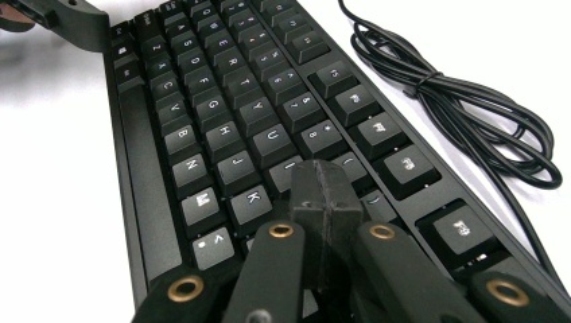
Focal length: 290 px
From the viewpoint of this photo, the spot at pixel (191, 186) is 12 centimetres away.
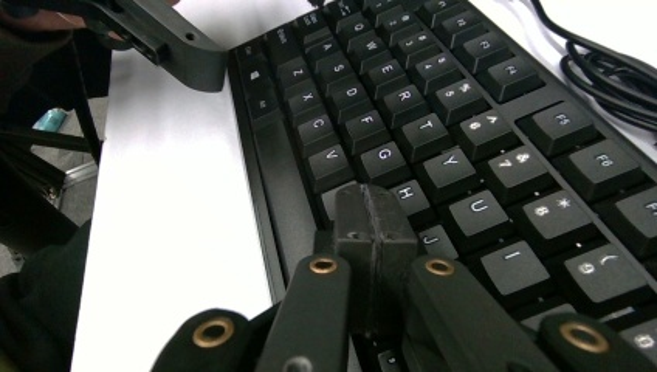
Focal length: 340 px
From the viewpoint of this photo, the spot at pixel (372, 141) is 13 centimetres away.
